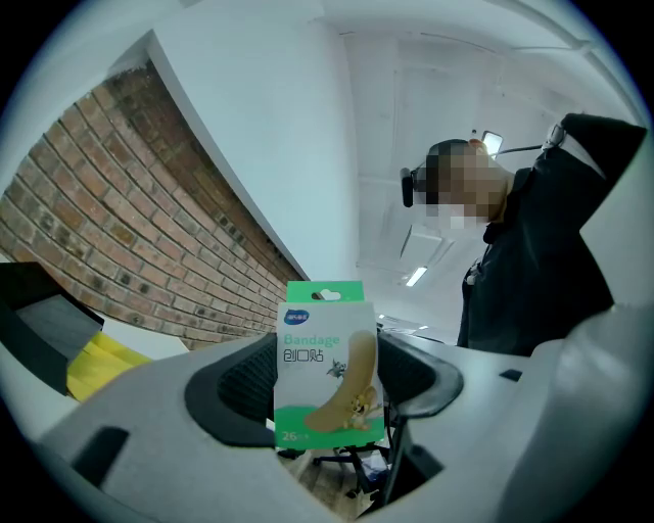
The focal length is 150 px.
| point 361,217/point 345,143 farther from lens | Point 361,217 |
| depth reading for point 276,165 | 0.7 m |
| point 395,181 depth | 2.0 m |
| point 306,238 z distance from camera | 1.1 m |
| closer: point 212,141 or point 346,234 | Point 212,141 |
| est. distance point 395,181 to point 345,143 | 1.0 m |
